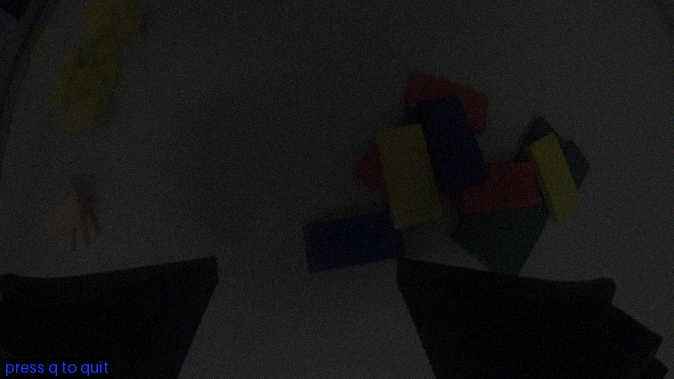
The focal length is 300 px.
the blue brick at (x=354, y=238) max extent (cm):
4
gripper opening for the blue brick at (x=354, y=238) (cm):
2
